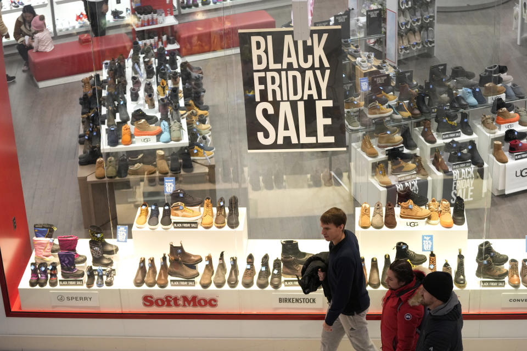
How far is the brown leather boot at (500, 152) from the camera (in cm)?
667.2
